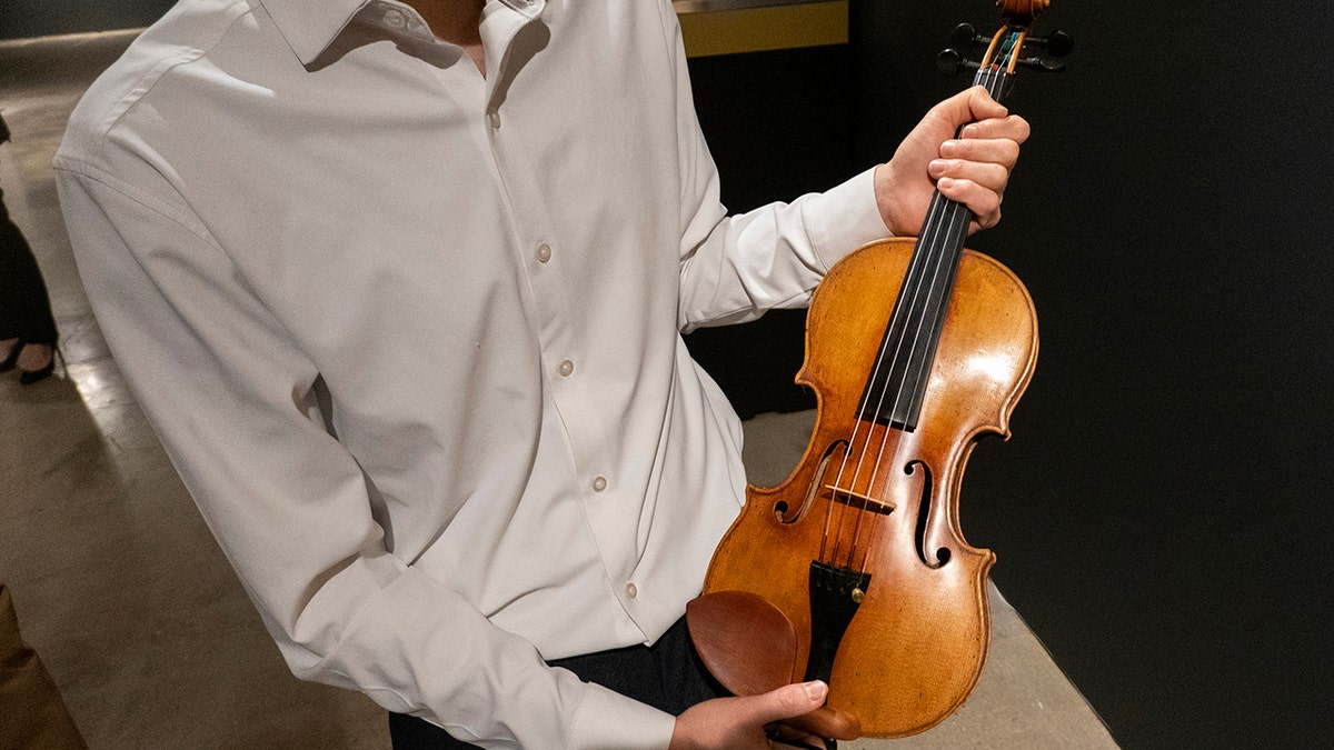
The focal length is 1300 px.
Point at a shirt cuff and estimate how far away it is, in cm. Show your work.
Pixel: (845, 218)
Opposite edges: (815, 253), (874, 167)
Apparent size = sqrt((874 - 815)**2 + (253 - 167)**2) = 104 px
Actual size ~ 8.2 cm
Distance from the camera = focal length * actual size / apparent size = 1300 * 8.2 / 104 = 102.5 cm
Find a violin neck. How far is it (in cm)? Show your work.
Pixel: (921, 305)
Opposite edges: (886, 422), (993, 67)
Apparent size = sqrt((993 - 886)**2 + (422 - 67)**2) = 371 px
Actual size ~ 26.9 cm
Distance from the camera = focal length * actual size / apparent size = 1300 * 26.9 / 371 = 94.3 cm
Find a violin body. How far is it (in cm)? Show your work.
Pixel: (882, 503)
Opposite edges: (834, 708), (966, 251)
Apparent size = sqrt((966 - 834)**2 + (708 - 251)**2) = 476 px
Actual size ~ 33.6 cm
Distance from the camera = focal length * actual size / apparent size = 1300 * 33.6 / 476 = 91.8 cm
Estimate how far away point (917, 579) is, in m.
0.88
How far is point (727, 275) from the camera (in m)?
1.07
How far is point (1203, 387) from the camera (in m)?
1.27
